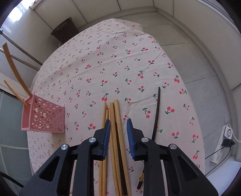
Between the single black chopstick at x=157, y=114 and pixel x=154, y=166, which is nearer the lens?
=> Pixel x=154, y=166
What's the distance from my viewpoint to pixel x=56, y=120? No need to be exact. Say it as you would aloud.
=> Eighteen centimetres
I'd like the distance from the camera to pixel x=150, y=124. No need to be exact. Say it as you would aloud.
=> Fifteen centimetres
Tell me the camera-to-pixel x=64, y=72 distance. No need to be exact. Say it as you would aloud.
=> Twenty-five centimetres
